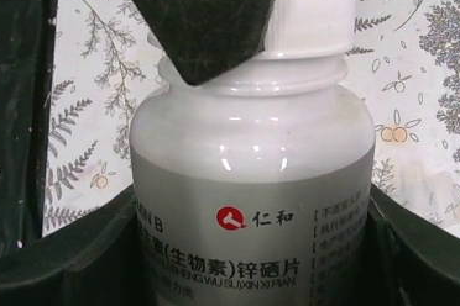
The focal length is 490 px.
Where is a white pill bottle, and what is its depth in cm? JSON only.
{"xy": [254, 159], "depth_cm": 8.1}
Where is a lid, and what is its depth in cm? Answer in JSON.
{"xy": [312, 20], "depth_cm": 8.0}
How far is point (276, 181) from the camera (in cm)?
8.1
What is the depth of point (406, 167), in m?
0.302
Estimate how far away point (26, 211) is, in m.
0.315
